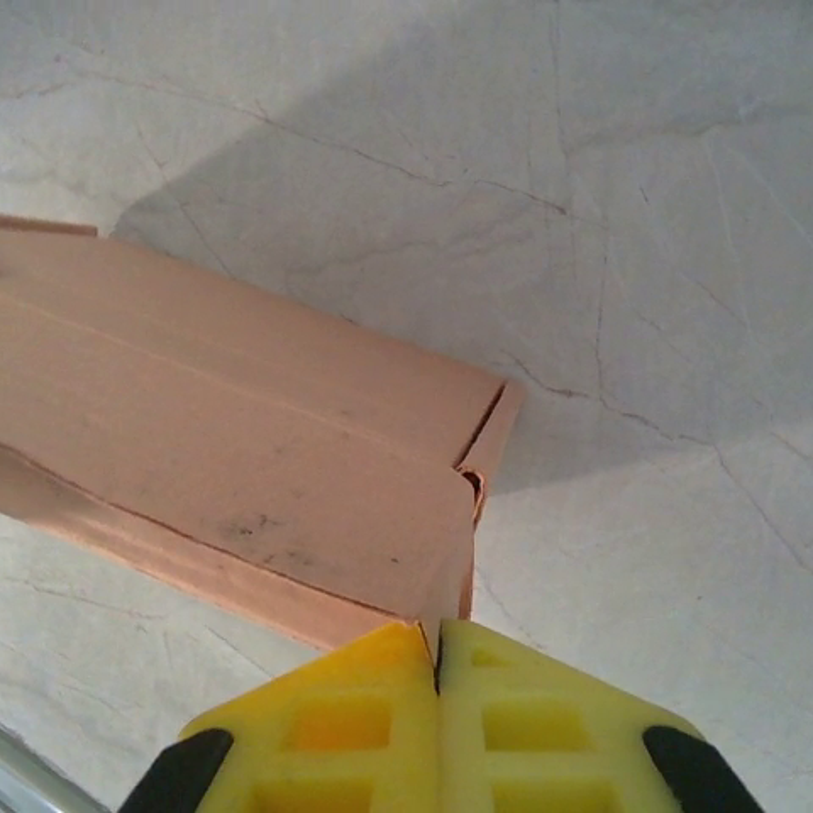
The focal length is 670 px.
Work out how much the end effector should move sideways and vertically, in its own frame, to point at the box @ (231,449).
Left 0.030 metres / up 0.024 metres
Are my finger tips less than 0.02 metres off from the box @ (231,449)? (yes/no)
No
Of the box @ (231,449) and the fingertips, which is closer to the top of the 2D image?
The box @ (231,449)
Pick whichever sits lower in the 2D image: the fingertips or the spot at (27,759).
The spot at (27,759)
